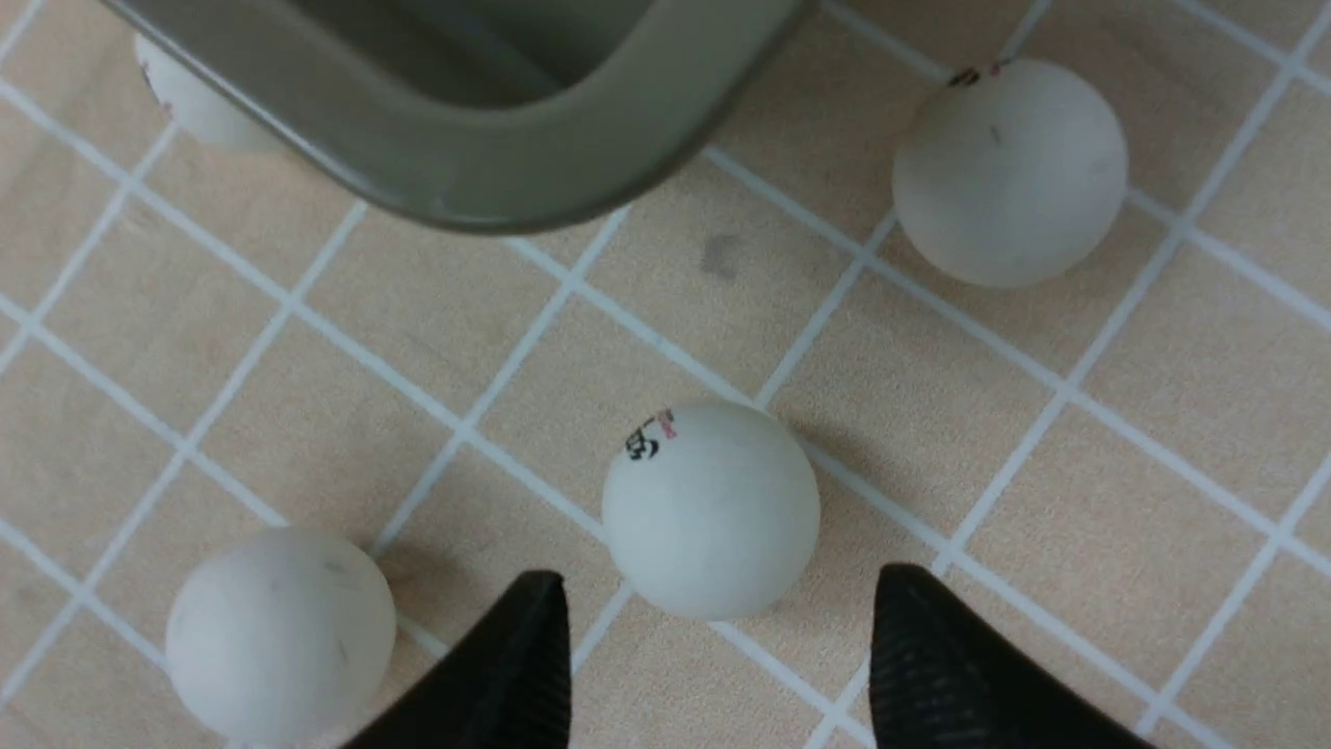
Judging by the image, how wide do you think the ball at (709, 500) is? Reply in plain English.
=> To grasp the ball at (709, 500), the gripper must open about 39 mm.
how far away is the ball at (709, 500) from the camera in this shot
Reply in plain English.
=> Seen from the camera, the ball at (709, 500) lies at a depth of 159 mm.
